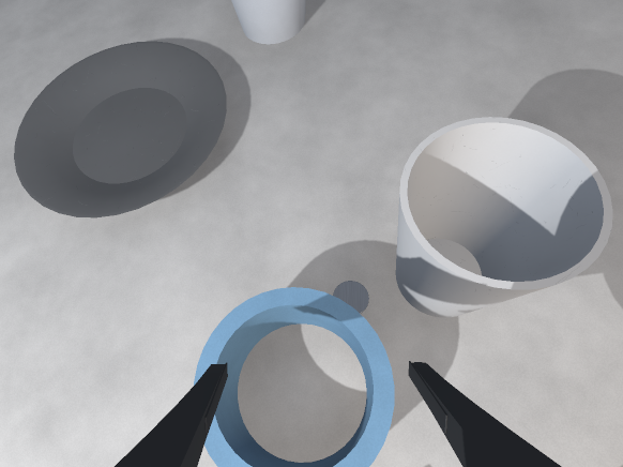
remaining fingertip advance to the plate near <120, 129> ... 0.174 m.
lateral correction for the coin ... Right.
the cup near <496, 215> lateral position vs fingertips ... Right: 0.099 m.
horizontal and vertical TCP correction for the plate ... Left: 0.154 m, then up: 0.124 m.
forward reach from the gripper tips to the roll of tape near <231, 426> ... 0.026 m.
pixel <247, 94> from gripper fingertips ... 0.243 m.
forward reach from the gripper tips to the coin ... 0.080 m.
